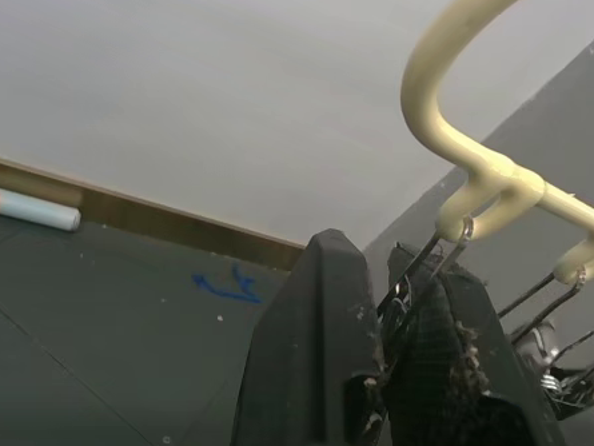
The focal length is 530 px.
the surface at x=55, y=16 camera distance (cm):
71
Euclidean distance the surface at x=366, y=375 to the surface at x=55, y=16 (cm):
79
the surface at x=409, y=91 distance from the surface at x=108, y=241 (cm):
96
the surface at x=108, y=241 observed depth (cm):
97
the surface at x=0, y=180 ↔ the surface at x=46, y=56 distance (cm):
25
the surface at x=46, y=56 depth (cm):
76
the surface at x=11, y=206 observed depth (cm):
88
